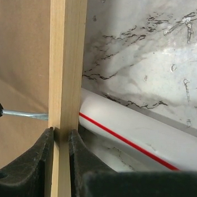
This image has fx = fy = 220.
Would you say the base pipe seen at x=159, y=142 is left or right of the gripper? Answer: right
